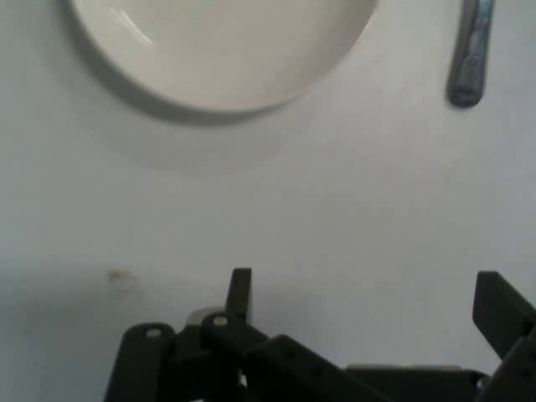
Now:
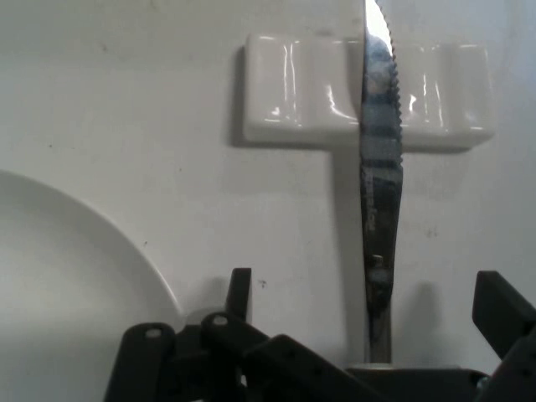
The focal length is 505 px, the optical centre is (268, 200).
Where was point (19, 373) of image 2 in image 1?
out of view
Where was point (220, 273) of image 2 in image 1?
out of view
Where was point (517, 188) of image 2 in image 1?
out of view
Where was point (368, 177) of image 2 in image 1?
out of view
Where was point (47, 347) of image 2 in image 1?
out of view
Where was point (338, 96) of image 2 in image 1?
out of view
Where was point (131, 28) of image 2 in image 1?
out of view
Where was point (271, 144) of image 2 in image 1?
out of view
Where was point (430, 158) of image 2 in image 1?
out of view
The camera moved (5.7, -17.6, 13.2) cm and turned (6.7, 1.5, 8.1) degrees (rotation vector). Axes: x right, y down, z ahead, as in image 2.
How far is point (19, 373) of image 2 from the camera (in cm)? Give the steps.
In image 1: out of view, so can't triangulate
Depth by eye ≈ 19.2 cm
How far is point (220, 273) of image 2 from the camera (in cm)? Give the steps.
In image 1: out of view, so can't triangulate
Depth by eye ≈ 21.0 cm
